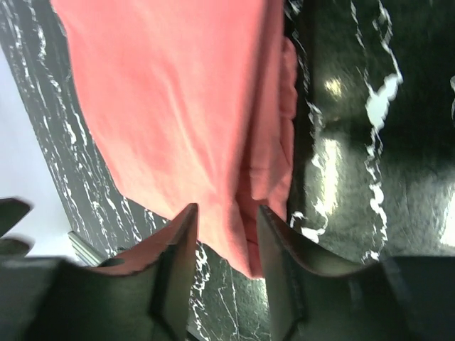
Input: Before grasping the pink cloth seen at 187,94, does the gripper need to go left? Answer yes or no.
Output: yes
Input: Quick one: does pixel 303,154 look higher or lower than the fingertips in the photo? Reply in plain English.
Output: In the photo, pixel 303,154 appears higher than the fingertips.
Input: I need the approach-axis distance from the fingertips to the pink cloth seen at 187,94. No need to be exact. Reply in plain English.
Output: Along the tool axis, the pink cloth seen at 187,94 sits beyond the tool tip by 4 inches.
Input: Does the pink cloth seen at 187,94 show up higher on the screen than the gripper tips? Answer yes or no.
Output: Yes.
